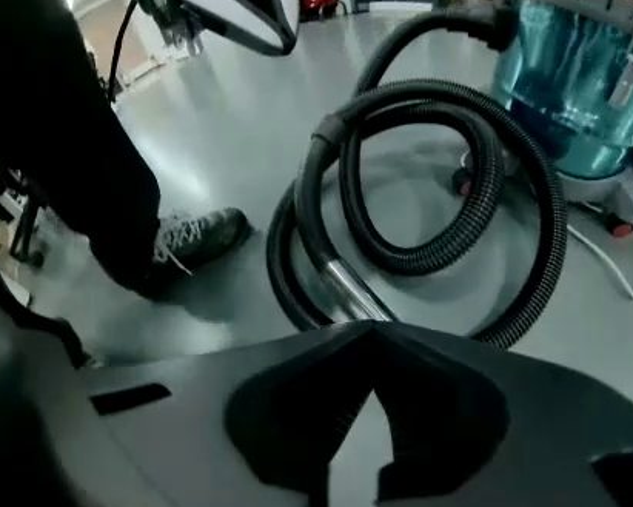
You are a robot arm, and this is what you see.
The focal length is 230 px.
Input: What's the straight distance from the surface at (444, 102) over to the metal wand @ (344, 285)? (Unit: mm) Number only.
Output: 316
